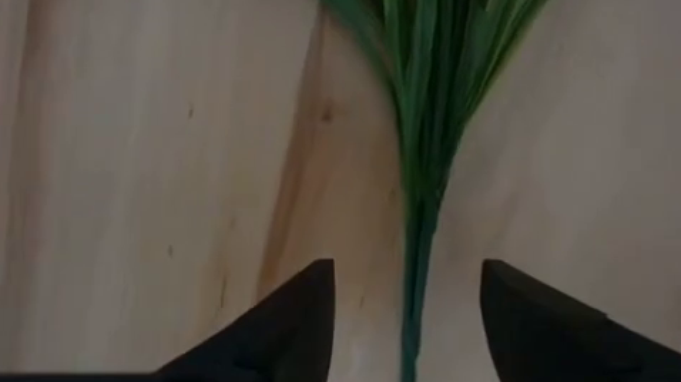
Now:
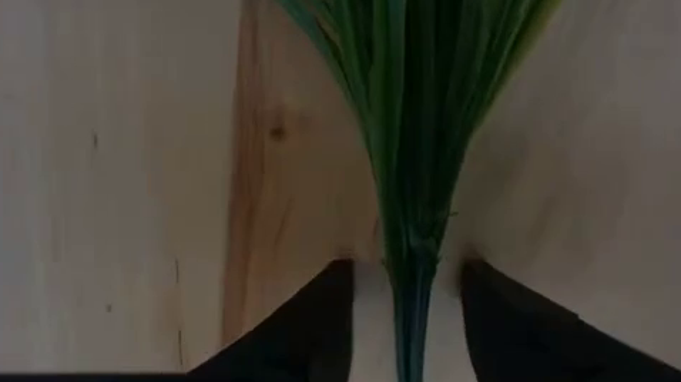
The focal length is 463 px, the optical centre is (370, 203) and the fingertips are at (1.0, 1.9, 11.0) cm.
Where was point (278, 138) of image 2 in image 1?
[326, 121]
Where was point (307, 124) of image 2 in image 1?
[346, 115]
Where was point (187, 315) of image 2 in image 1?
[233, 265]
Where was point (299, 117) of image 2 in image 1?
[342, 109]
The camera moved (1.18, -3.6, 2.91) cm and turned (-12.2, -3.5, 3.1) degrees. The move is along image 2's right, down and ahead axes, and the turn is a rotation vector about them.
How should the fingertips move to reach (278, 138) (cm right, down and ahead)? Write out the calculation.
Same point in image 1: (326, 121)
Lens distortion: small
Corrected for the turn = (326, 121) rotated by (12.2, 3.5, -3.1) degrees = (345, 16)
Shift in y = 16 - 138 = -122 px
Pixels from centre = 16 - 203 = -187 px
Depth = (focal length * move down - pixels from centre * move ahead) / shift = (463 * (-3.6) - (-187) * 2.91) / (-122) = (-1666.8 - (-544.17)) / (-122) = -1122.63 / (-122) = 9.2 cm
Right of the camera = (x - centre x) * depth / focal length = (278 - 370) * 9.2 / 463 = -1.8 cm
Down from the camera = (y - centre y) * depth / focal length = (138 - 203) * 9.2 / 463 = -1.3 cm
From the fingertips = (right, down, depth) - fingertips = (-1.8, -1.3, 9.2) - (1.0, 1.9, 11.0) = (-2.8, -3.2, -1.8) cm
Between the fingers? no
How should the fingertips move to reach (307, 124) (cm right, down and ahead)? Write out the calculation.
Same point in image 1: (346, 115)
Lens distortion: small
Corrected for the turn = (346, 115) rotated by (12.2, 3.5, -3.1) degrees = (366, 8)
Shift in y = 8 - 124 = -116 px
Pixels from centre = 8 - 203 = -195 px
Depth = (focal length * move down - pixels from centre * move ahead) / shift = (463 * (-3.6) - (-195) * 2.91) / (-116) = (-1666.8 - (-567.45)) / (-116) = -1099.35 / (-116) = 9.5 cm
Right of the camera = (x - centre x) * depth / focal length = (307 - 370) * 9.5 / 463 = -1.3 cm
Down from the camera = (y - centre y) * depth / focal length = (124 - 203) * 9.5 / 463 = -1.6 cm
From the fingertips = (right, down, depth) - fingertips = (-1.3, -1.6, 9.5) - (1.0, 1.9, 11.0) = (-2.3, -3.5, -1.5) cm
Between the fingers? no
